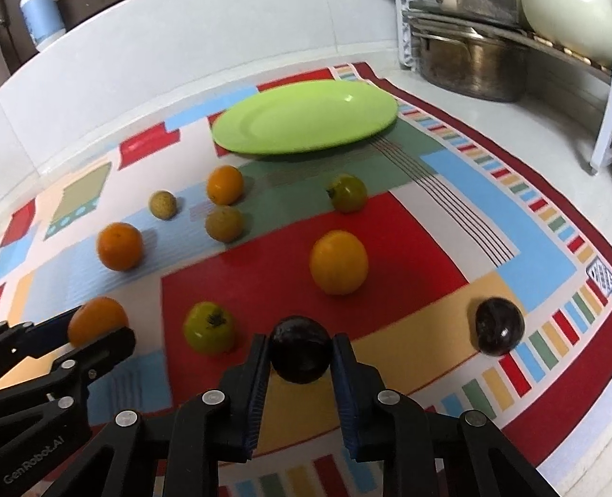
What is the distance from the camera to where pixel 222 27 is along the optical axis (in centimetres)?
35.0

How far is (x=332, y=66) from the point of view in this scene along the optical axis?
43.4 centimetres

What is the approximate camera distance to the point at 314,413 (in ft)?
0.411

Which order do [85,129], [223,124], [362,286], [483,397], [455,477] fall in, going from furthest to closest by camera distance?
[85,129] > [223,124] > [362,286] > [483,397] > [455,477]

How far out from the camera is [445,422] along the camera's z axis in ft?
0.214

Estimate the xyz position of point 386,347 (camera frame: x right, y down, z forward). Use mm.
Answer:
(42, 51, 143)

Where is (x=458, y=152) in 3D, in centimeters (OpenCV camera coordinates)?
(15.2, -9.7, 25.4)

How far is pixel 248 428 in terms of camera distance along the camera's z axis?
6.7 cm

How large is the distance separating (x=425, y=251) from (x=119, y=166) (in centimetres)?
42.2

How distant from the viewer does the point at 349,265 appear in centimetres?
15.1

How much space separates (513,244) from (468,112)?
246 mm

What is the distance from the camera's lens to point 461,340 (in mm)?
137

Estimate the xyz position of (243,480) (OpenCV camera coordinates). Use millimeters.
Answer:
(-29, 109, 105)

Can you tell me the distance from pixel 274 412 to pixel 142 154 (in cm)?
39.9

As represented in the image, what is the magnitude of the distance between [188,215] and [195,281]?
0.079 metres

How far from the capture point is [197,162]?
312mm

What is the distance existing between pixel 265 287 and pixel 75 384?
12.4cm

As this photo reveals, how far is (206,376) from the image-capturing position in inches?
5.70

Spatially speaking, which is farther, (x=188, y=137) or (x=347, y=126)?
(x=188, y=137)

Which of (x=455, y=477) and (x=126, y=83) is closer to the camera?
(x=455, y=477)

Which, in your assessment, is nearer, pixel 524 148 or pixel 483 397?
pixel 483 397

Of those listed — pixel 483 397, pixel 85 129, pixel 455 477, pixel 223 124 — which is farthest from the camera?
pixel 85 129

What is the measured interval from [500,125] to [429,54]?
0.576ft
